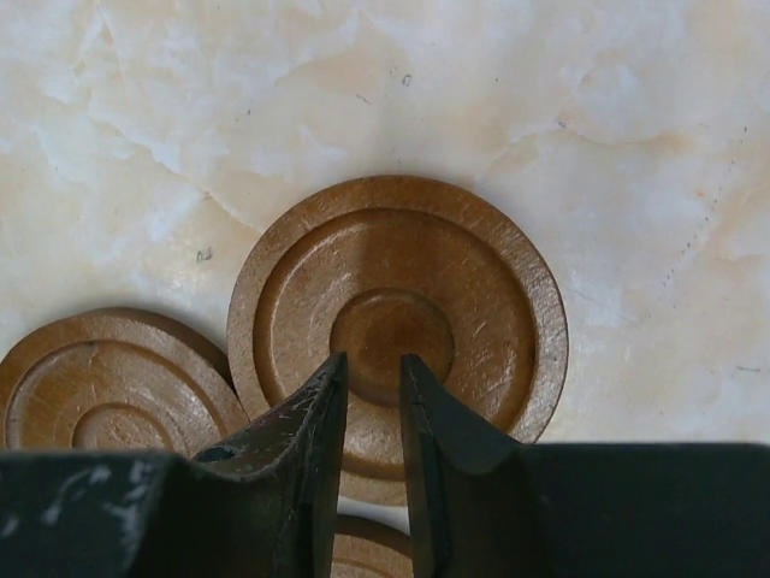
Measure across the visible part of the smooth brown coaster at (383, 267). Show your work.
Actual size ≈ 10.8 cm
Edges: (245, 405), (542, 260)
Size in the image = √((542 − 245)² + (405 − 260)²) = 331 px
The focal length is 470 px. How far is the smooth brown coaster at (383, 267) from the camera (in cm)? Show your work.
Distance = focal length × actual size ÷ size in the image = 470 × 10.8 ÷ 331 = 15.3 cm
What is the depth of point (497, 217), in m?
0.139
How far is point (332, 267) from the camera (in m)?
0.150
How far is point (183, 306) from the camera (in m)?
0.167
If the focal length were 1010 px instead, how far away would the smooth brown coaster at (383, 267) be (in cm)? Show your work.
Distance = focal length × actual size ÷ size in the image = 1010 × 10.8 ÷ 331 = 33.0 cm
